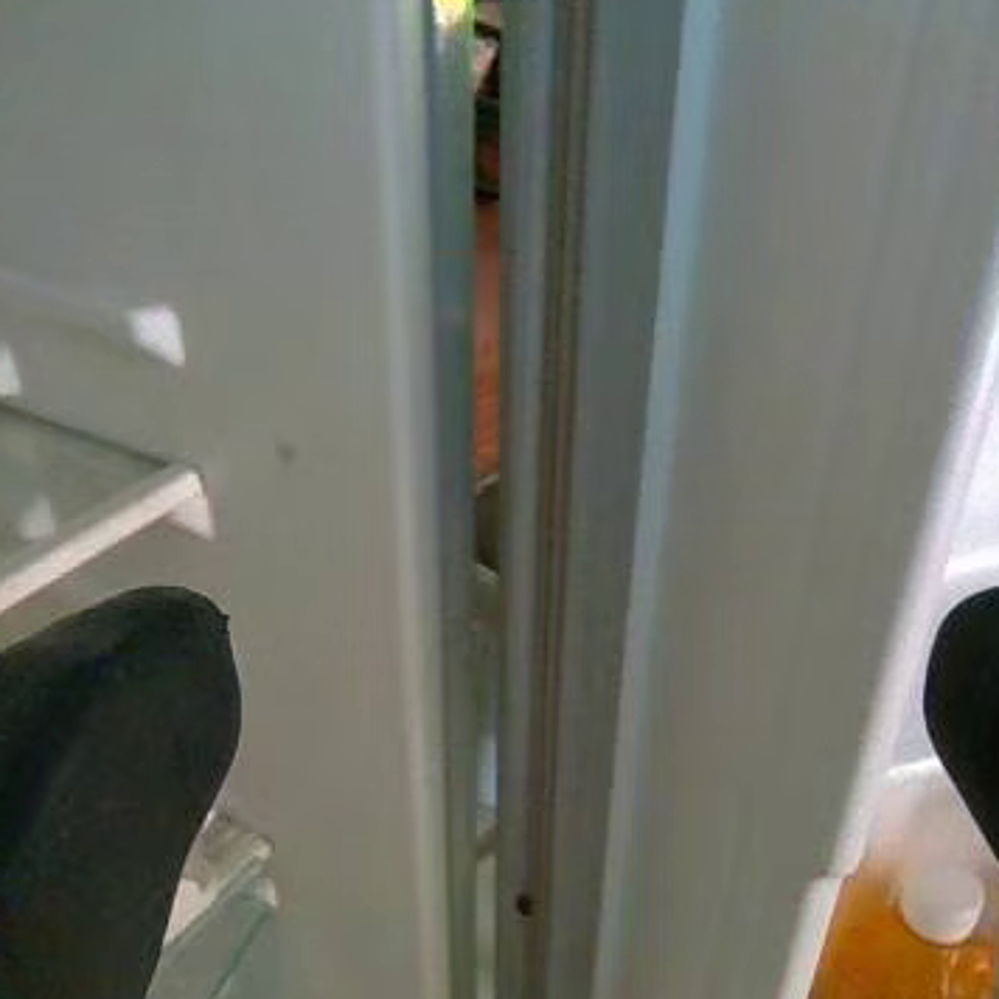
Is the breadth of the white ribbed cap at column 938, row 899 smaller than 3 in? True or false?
true
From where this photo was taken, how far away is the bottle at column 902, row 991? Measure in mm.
The bottle at column 902, row 991 sits about 443 mm away.
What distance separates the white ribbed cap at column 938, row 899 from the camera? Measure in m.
It's 0.428 m away.
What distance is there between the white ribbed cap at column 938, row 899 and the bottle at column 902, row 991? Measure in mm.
Estimated: 44 mm.
